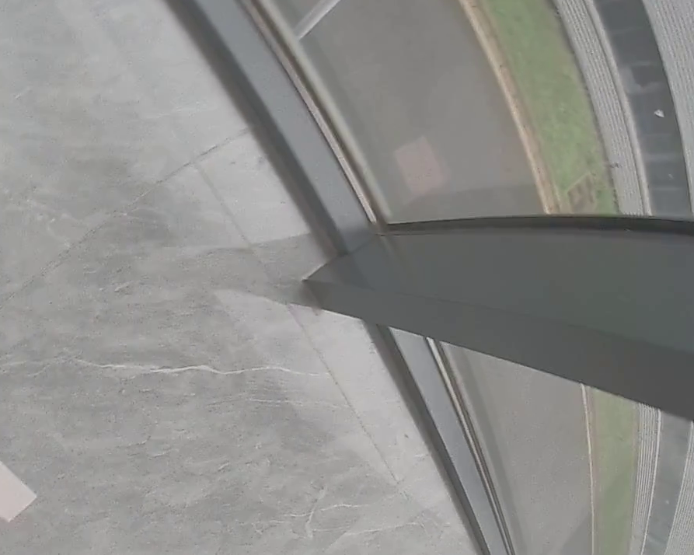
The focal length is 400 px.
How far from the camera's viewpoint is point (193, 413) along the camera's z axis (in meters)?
0.606

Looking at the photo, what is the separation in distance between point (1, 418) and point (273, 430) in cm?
46.3

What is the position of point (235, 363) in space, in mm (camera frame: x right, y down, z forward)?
(-185, 139, 643)

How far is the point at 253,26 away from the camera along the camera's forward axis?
58.2 cm

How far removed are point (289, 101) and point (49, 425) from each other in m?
0.626

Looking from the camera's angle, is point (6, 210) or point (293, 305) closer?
point (6, 210)

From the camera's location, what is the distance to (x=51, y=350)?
0.492 metres

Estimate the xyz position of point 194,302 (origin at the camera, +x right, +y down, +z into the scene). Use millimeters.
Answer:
(-235, 33, 603)

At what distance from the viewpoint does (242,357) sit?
25.55 inches

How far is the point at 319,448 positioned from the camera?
0.738 meters

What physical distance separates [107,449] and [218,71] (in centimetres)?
62.5

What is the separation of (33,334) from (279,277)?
0.400m

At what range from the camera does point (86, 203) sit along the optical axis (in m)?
0.513

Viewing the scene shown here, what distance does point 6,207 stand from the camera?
1.510 ft

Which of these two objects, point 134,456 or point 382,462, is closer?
point 134,456

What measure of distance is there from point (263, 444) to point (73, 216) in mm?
497

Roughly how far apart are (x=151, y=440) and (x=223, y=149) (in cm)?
48.0

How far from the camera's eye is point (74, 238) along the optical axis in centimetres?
51.0

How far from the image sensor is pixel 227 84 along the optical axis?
0.607 m

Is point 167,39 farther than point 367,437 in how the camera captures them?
No

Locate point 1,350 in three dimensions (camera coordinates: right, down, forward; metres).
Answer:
(-0.500, 0.081, 0.452)
